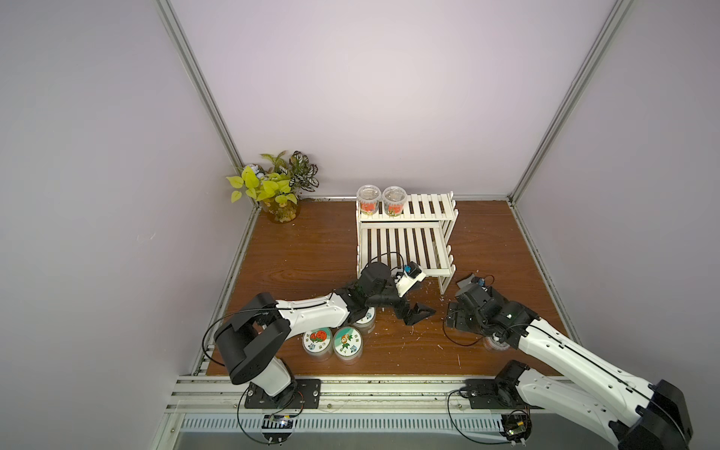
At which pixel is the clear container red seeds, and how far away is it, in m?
(369, 195), 0.768 m
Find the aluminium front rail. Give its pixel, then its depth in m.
(335, 395), 0.765 m
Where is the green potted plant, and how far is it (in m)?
(277, 187), 0.978 m
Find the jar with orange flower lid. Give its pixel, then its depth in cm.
(348, 342), 76.1 cm
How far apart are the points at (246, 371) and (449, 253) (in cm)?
64.1
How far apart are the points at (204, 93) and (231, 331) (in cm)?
78.2
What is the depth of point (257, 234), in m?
1.137
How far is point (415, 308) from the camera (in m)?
0.690
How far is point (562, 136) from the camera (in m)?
0.973
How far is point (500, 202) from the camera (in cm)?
123.9
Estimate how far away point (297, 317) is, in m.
0.498
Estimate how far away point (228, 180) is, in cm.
97.1
